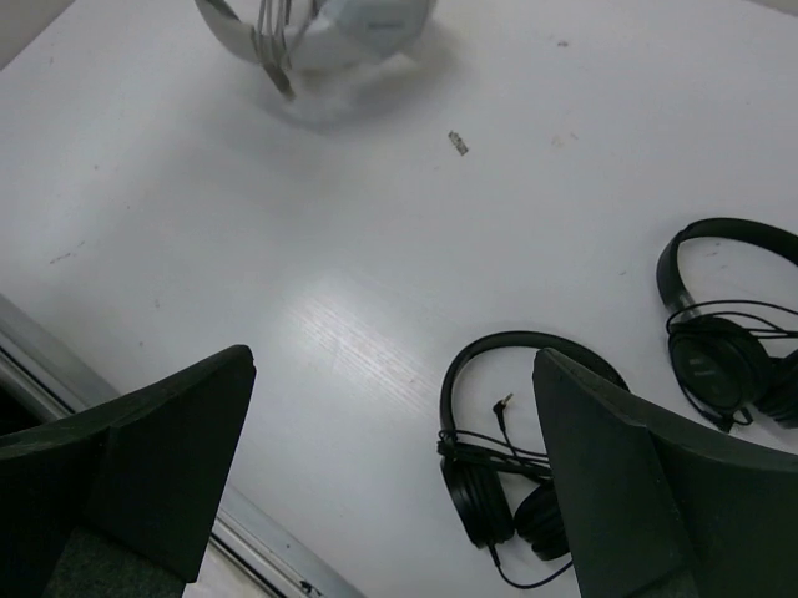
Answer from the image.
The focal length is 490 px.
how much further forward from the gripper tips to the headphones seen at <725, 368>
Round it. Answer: Roughly 11cm.
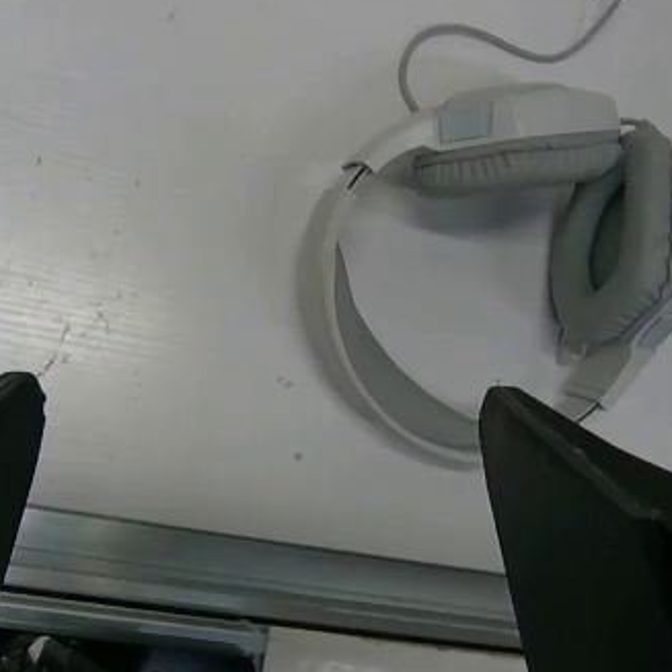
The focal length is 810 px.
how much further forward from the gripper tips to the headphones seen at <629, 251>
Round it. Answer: Roughly 20cm.
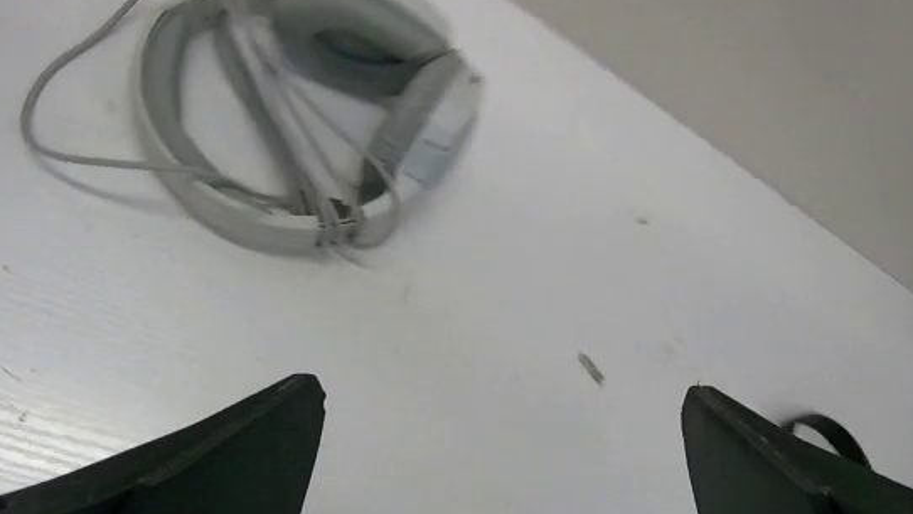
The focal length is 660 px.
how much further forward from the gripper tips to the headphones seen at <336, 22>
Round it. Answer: Roughly 34cm.
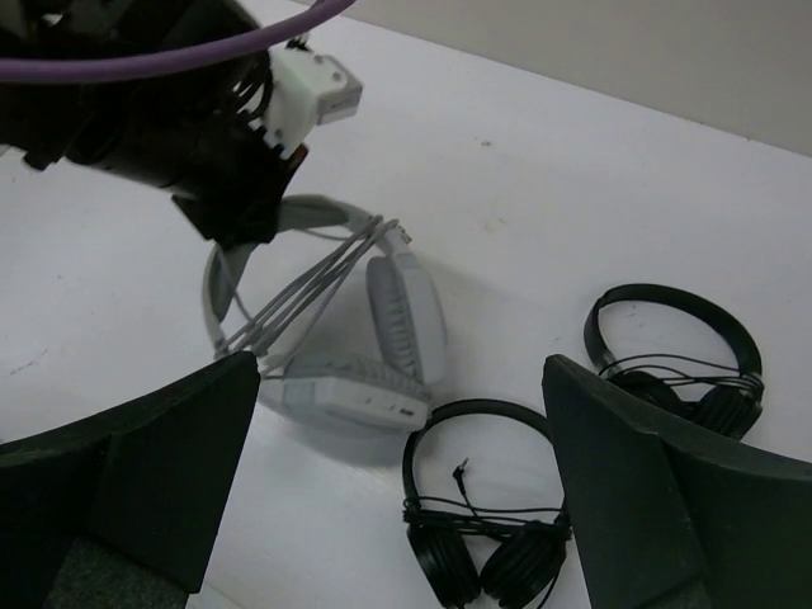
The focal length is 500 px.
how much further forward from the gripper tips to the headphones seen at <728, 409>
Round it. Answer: Roughly 11cm.
